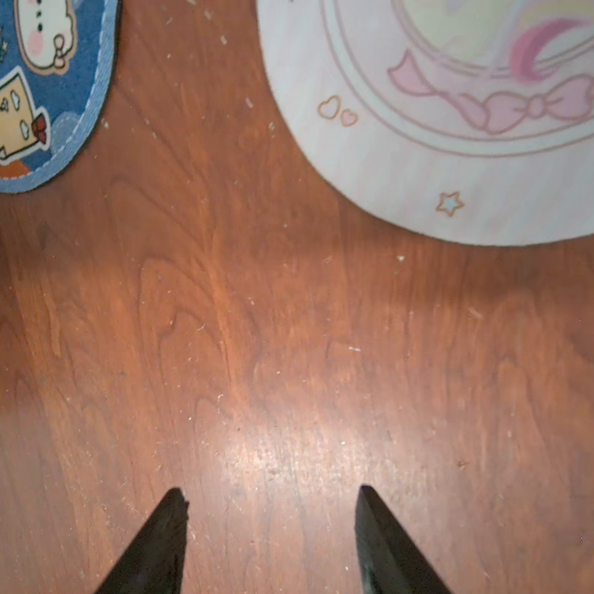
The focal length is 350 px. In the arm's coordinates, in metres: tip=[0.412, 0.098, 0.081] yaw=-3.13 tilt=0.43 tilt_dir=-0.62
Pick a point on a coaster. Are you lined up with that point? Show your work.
Coaster: at (497, 121)
Where the gripper would land: (330, 397)
Gap right in the picture ≈ 0.052 m
Gap up in the picture ≈ 0.102 m
Picture right, in the arm's axes = (cos(yaw), sin(yaw)) = (cos(-3.13), sin(-3.13)) = (-1.000, -0.012)
Picture up, in the arm's axes = (-sin(yaw), cos(yaw)) = (0.012, -1.000)
Move = gap right × picture right + gap up × picture up = 0.052 × (-1.000, -0.012) + 0.102 × (0.012, -1.000) = (-0.051, -0.103) m
Target = tip + move = (0.412, 0.098) + (-0.051, -0.103) = (0.361, -0.005) m
Length of the move = √((-0.051)² + (-0.103)²) = 0.115 m
Lined up (within 0.02 m)? 0.115 ≥ 0.02, so no
